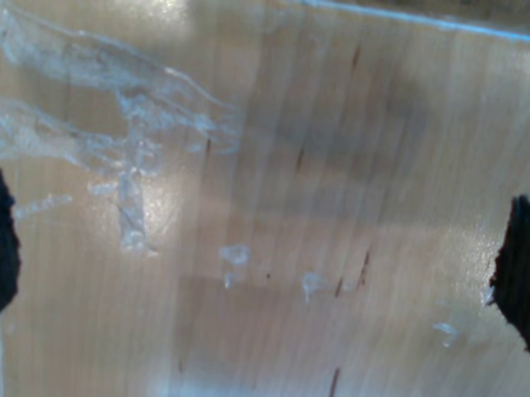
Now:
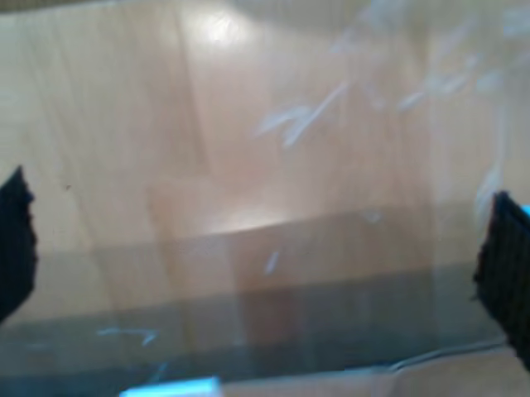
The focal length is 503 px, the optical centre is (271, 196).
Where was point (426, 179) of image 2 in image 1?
out of view
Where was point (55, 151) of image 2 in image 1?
out of view
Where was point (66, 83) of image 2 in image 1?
out of view
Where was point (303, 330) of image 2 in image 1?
out of view
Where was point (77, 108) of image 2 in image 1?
out of view
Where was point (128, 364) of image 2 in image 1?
out of view
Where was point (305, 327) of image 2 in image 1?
out of view
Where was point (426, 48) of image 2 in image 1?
out of view
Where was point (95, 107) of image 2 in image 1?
out of view
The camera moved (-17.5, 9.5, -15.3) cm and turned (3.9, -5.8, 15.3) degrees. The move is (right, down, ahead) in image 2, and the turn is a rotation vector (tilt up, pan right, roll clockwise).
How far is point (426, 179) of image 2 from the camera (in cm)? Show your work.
Same point in image 1: out of view, so can't triangulate
Depth ≈ 30.4 cm
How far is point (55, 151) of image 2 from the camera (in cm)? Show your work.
Same point in image 1: out of view, so can't triangulate
Depth ≈ 30.5 cm
